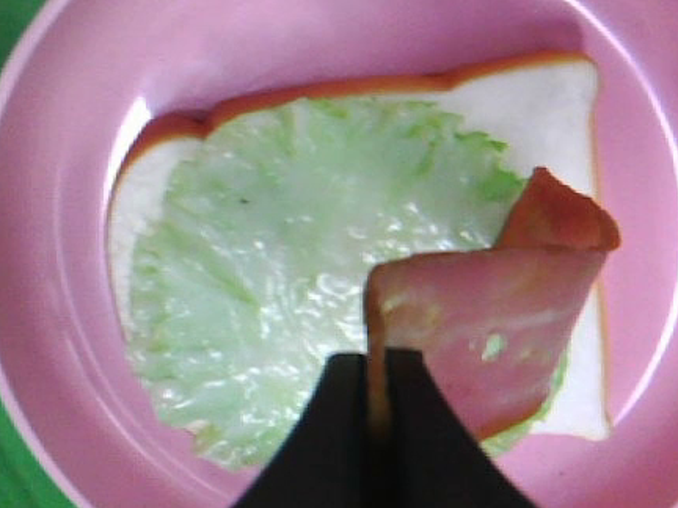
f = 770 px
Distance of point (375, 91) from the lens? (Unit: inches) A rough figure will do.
Roughly 8 inches from the viewpoint.
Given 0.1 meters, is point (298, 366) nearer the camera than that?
No
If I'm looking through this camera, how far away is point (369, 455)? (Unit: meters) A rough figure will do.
0.10 meters, roughly.
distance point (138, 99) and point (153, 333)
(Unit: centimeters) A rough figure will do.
Somewhere around 6 centimeters.
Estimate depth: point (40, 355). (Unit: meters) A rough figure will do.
About 0.21 meters from the camera.
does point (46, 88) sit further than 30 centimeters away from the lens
No
